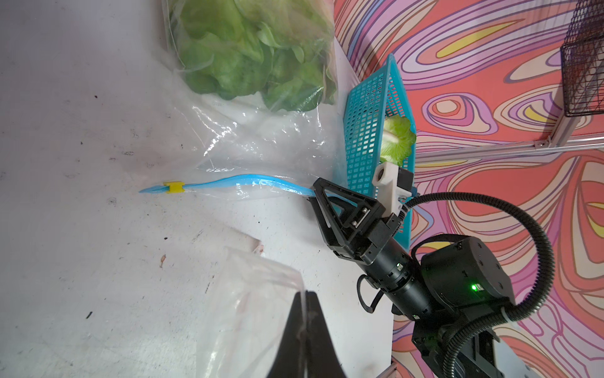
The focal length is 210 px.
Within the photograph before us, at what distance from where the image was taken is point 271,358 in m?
0.260

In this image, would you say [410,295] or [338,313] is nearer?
[410,295]

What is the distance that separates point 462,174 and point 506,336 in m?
0.489

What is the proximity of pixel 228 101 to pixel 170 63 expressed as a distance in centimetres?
6.2

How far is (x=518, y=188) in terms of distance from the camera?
693mm

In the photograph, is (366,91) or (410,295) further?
(366,91)

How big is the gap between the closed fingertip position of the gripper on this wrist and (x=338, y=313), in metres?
0.401

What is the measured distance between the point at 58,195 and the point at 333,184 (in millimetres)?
241

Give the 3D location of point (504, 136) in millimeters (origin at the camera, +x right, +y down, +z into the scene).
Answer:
(678, -155, 709)

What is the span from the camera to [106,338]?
162 mm

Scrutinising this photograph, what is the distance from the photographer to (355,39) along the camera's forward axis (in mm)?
503

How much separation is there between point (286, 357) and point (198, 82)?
8.22 inches

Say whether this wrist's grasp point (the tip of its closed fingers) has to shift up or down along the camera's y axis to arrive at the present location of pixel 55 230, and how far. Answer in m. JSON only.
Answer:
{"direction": "up", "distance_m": 0.022}

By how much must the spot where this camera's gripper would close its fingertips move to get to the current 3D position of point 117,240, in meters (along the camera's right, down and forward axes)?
(-0.148, -0.010, 0.073)

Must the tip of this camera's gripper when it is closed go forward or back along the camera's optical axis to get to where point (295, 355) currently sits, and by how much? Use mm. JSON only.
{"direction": "back", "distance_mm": 33}

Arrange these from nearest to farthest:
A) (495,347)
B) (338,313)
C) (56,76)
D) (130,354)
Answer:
(56,76), (130,354), (495,347), (338,313)

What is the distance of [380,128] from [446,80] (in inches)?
13.96

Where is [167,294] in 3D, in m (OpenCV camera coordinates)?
(-0.125, 0.094, 0.195)

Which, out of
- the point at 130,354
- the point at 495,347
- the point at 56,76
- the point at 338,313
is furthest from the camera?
the point at 338,313

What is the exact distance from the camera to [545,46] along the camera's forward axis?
44.8cm

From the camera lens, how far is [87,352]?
6.05 inches

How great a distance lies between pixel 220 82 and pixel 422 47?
1.683ft

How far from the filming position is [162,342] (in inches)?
7.50

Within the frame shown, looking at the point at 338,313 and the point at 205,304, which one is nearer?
the point at 205,304

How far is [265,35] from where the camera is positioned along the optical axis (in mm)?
182

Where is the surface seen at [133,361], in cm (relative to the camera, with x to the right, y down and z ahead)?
(-14.0, 13.6, 17.4)

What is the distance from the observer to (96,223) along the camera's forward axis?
0.521ft
